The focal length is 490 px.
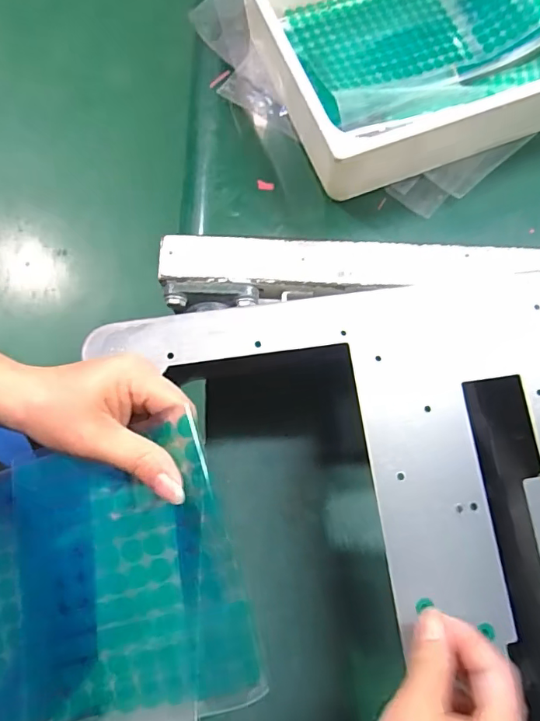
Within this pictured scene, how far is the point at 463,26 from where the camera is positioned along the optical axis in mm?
542

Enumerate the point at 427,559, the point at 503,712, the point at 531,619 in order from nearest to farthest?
the point at 503,712
the point at 427,559
the point at 531,619

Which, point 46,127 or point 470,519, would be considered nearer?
point 470,519

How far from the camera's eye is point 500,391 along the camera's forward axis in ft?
1.357

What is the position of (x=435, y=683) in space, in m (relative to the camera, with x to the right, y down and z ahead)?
(0.085, 0.166, 0.257)

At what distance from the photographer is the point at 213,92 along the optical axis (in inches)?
20.78

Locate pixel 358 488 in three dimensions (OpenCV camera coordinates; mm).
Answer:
(80, 113, 444)

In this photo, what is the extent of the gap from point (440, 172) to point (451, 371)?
0.274 meters

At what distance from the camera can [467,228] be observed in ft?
1.625

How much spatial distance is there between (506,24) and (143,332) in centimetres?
53.4

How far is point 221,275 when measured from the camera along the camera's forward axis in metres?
0.479

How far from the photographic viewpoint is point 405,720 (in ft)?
0.805

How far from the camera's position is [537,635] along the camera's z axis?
0.419 m

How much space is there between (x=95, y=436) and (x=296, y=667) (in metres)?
0.302

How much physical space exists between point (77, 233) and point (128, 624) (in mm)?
1492

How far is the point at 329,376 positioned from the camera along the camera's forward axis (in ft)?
1.483

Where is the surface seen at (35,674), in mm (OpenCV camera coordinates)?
(-122, 163, 268)

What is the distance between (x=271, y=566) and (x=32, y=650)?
214 mm

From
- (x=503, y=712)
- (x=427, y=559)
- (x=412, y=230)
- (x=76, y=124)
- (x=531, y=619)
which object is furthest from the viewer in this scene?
(x=76, y=124)

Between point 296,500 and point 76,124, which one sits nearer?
point 296,500

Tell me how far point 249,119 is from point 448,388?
371 mm

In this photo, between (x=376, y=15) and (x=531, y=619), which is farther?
(x=376, y=15)

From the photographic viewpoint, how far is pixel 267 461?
18.01 inches
